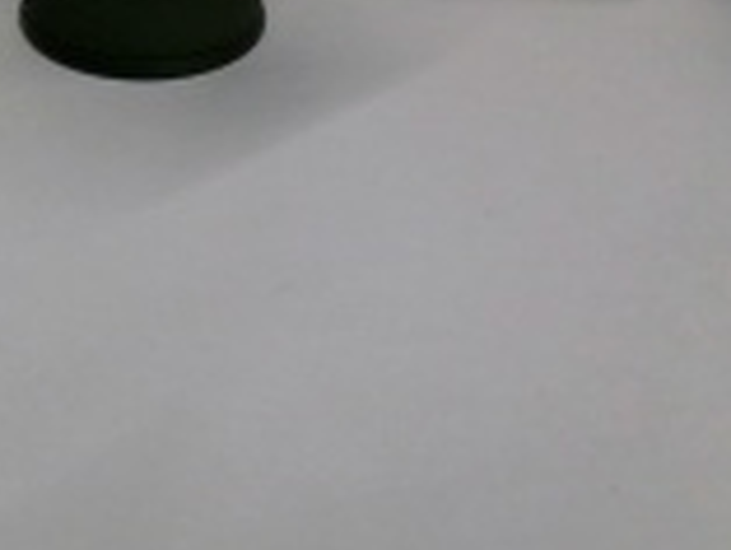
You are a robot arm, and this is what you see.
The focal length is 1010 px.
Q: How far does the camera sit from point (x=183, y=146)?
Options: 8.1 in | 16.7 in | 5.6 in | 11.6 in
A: 11.6 in
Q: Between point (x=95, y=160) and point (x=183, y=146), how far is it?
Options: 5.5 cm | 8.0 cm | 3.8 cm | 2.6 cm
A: 2.6 cm
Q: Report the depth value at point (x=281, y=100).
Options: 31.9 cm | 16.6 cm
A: 31.9 cm
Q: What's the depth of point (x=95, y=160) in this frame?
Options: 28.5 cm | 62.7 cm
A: 28.5 cm
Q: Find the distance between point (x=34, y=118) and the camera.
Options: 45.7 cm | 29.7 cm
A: 29.7 cm
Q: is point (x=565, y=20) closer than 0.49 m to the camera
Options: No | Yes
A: Yes
